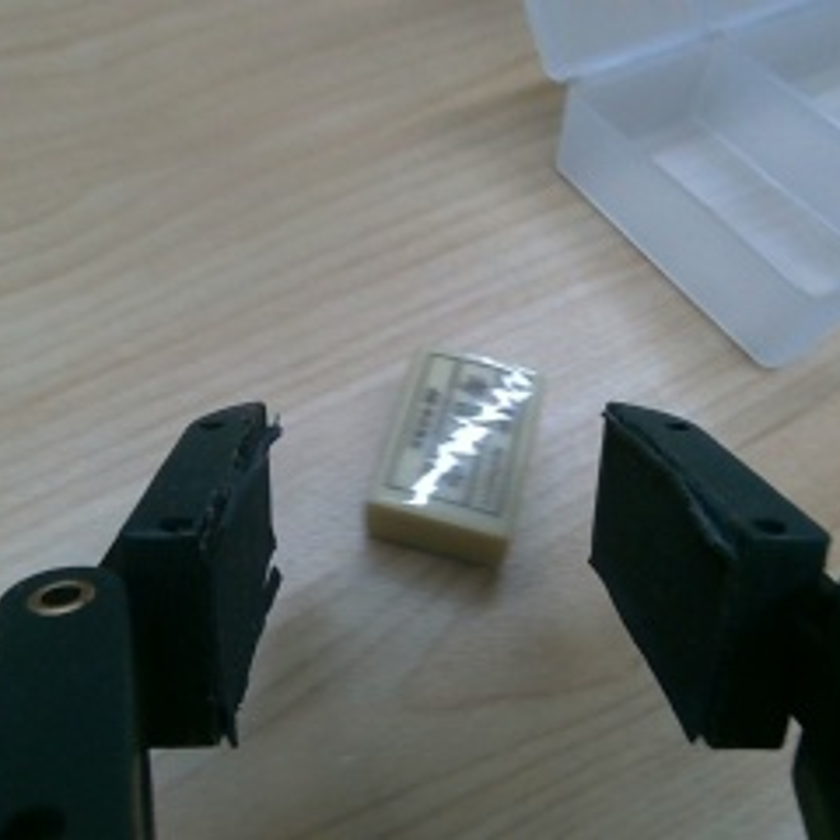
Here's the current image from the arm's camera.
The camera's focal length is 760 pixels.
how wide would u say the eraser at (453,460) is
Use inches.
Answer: 0.8 inches.
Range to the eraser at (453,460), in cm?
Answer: 11.7 centimetres.
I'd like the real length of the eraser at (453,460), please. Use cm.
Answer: 3.4 centimetres.
